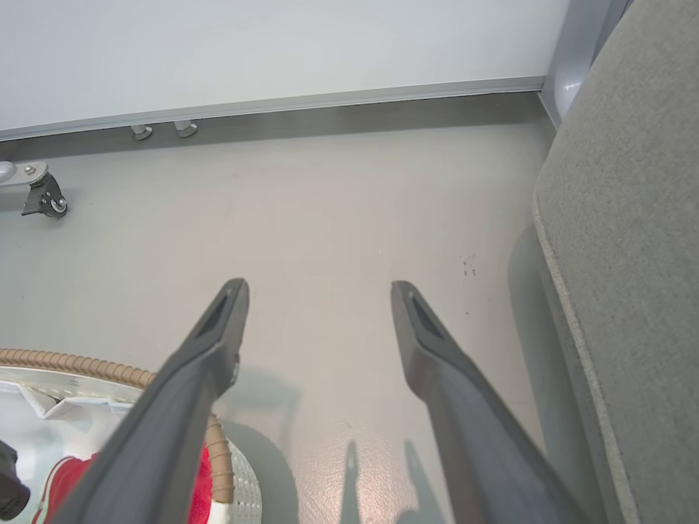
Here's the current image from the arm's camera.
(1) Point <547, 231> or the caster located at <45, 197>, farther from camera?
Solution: The caster located at <45, 197>, by depth.
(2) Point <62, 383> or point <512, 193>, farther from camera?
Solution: Point <512, 193>, by depth.
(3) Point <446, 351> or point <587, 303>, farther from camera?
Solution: Point <587, 303>, by depth.
